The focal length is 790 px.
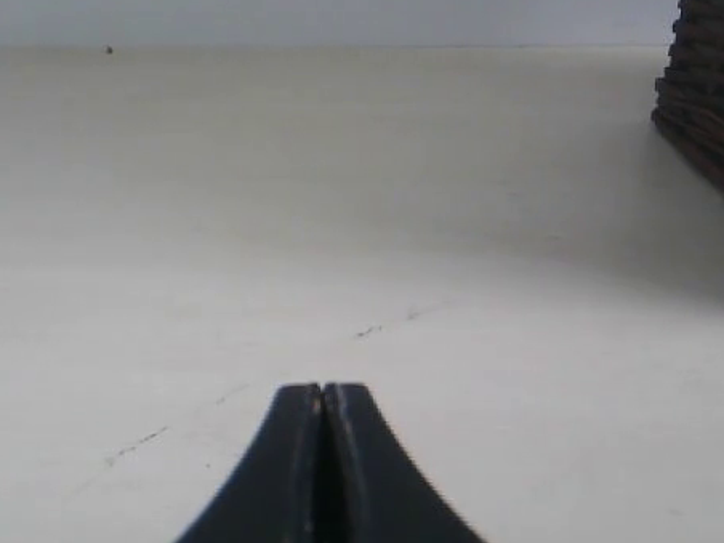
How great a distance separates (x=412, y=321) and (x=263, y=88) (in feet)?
0.919

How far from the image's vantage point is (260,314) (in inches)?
15.26

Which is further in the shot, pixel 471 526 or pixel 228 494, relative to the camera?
pixel 471 526

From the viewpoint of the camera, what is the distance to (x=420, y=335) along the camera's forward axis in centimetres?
37.8

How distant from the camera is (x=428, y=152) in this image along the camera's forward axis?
20.32 inches

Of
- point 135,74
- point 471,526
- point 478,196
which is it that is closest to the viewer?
point 471,526

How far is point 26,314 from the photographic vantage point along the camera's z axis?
0.384 meters

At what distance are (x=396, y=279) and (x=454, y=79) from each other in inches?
10.01

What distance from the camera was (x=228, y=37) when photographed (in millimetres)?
648

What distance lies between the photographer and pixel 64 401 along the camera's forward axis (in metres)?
0.341

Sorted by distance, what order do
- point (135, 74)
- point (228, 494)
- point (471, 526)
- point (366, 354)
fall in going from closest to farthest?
point (228, 494) → point (471, 526) → point (366, 354) → point (135, 74)

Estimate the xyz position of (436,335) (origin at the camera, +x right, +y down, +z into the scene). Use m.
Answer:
(0.035, 0.030, 0.378)

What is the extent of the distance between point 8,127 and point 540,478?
0.428 m

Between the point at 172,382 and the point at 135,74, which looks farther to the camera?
the point at 135,74

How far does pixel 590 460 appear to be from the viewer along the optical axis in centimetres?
32.2

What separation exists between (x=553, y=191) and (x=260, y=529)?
16.80 inches

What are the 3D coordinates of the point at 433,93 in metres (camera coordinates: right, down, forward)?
(0.053, -0.133, 0.587)

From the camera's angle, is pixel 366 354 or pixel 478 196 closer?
pixel 366 354

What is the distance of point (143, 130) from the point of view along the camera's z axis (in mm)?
538

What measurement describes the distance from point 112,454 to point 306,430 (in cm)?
24.4

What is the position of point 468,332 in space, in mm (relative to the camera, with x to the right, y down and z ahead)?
(50, 29, 380)

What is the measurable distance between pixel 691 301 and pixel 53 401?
30.3 cm

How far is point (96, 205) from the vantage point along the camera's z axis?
46.3 centimetres
